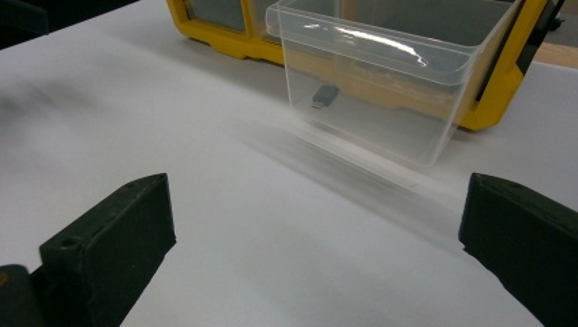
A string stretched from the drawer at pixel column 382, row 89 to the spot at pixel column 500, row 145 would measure 12 cm.
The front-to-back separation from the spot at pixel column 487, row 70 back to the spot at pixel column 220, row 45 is 17 cm.
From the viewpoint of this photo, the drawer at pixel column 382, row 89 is 17 cm away.
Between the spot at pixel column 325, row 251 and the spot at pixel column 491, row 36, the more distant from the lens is the spot at pixel column 325, row 251.
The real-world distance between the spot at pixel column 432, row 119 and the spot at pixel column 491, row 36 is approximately 5 cm.
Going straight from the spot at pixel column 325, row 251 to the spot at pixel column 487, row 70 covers 16 cm.
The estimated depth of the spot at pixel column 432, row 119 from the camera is 16 cm.
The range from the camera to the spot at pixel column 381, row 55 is 14 cm.
